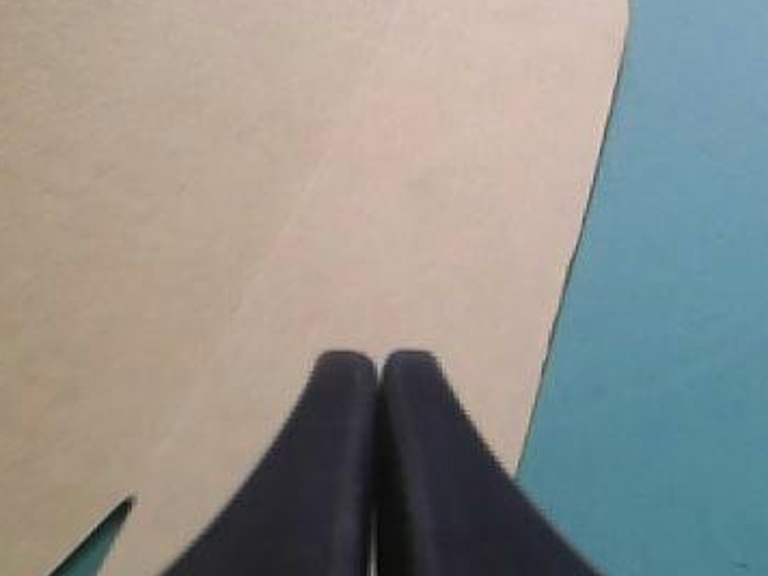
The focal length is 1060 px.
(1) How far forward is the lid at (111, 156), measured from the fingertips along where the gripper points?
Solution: 27.7 cm.
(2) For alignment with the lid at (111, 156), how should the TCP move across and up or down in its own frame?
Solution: Left by 9.9 cm, down by 7.5 cm.
